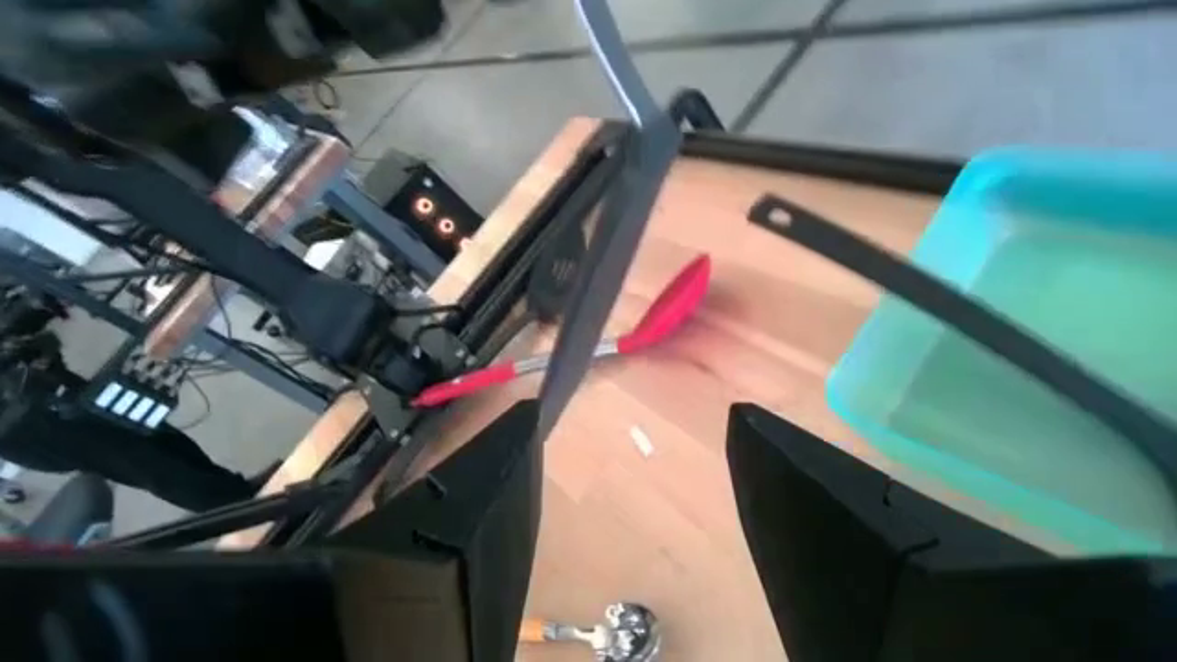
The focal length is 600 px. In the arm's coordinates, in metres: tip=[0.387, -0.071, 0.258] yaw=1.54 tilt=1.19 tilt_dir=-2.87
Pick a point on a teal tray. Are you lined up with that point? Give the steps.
Teal tray: at (1049, 239)
Where the gripper would land if lowered straight down: below the image
Offset right in the image ≈ 0.136 m
Offset up in the image ≈ 0.221 m
Image right, in the arm's axes = (cos(yaw), sin(yaw)) = (cos(1.54), sin(1.54)) = (0.031, 1.000)
Image up, in the arm's axes = (-sin(yaw), cos(yaw)) = (-1.000, 0.031)
Move = offset right × image right + offset up × image up = 0.136 × (0.031, 1.000) + 0.221 × (-1.000, 0.031) = (-0.217, 0.143) m
Target = tip + move = (0.387, -0.071) + (-0.217, 0.143) = (0.170, 0.072) m
Length of the move = √((-0.217)² + 0.143²) = 0.260 m
Lined up (within 0.02 m)? 0.260 ≥ 0.02, so no
